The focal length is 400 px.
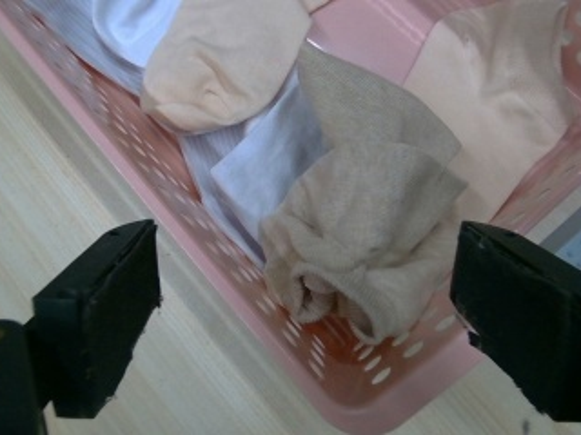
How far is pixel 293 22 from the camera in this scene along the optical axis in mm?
218

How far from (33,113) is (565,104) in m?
0.307

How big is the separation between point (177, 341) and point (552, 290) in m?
0.194

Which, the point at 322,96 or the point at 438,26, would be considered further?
the point at 438,26

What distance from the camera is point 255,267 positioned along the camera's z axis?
0.197m

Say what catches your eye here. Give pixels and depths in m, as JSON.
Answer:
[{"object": "peach sock", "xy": [222, 58], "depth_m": 0.210}, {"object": "rolled tan sock", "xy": [367, 245], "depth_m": 0.155}]

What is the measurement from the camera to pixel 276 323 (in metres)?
0.149

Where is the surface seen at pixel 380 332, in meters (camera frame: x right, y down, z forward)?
(0.035, 0.045, 0.156)

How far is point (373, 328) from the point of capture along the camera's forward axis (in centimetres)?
15.8

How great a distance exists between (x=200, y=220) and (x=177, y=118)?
6.4cm

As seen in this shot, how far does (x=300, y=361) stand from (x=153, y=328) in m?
0.117

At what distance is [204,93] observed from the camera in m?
0.214

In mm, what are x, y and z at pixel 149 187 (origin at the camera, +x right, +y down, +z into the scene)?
(-53, -11, 145)

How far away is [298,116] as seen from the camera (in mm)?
206

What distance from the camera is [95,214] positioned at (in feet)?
0.757

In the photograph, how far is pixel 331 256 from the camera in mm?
155

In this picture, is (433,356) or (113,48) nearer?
(433,356)
